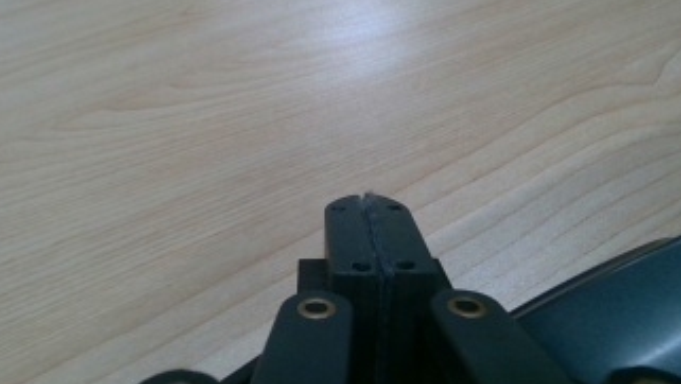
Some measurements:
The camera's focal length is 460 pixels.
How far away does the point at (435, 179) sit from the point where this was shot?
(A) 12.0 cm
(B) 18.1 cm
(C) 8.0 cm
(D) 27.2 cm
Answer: (B) 18.1 cm
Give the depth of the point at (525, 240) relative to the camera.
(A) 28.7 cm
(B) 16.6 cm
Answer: (B) 16.6 cm
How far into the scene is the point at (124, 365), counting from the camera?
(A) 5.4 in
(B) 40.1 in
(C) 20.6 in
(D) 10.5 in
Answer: (A) 5.4 in
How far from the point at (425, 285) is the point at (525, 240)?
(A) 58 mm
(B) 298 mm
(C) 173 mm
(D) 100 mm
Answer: (D) 100 mm
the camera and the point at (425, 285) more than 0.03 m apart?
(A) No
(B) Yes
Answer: (B) Yes
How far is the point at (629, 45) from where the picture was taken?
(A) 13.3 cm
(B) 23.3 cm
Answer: (B) 23.3 cm
